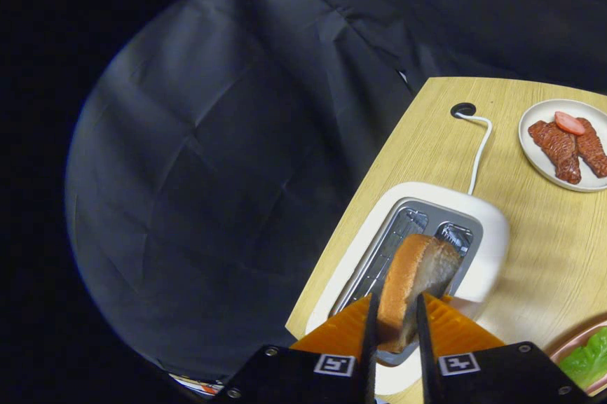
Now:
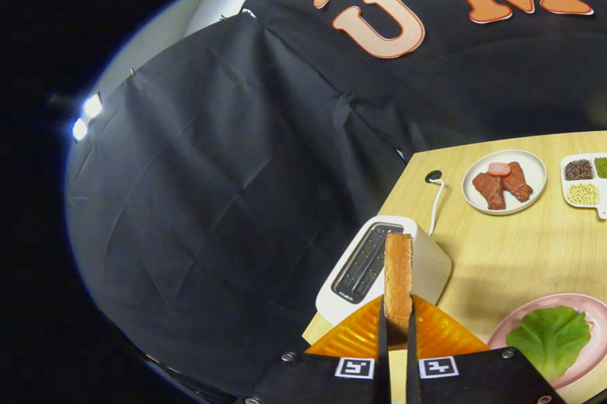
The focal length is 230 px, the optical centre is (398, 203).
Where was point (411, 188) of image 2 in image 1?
[429, 122]
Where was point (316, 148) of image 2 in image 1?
[294, 66]
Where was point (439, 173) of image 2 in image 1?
[472, 108]
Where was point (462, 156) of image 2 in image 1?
[503, 92]
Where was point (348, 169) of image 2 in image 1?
[335, 93]
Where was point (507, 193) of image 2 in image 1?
[581, 161]
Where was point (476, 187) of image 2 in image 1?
[536, 141]
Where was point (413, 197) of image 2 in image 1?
[434, 135]
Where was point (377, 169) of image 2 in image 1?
[372, 94]
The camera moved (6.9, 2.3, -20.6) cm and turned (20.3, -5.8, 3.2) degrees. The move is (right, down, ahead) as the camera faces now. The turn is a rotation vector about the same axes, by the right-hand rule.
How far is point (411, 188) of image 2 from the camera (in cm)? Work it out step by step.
In image 1: (429, 122)
Lens distortion: too large to triangulate
Estimated depth ≈ 68.6 cm
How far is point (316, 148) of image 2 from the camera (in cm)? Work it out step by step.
In image 1: (294, 66)
Lens distortion: too large to triangulate
Estimated depth ≈ 89.3 cm
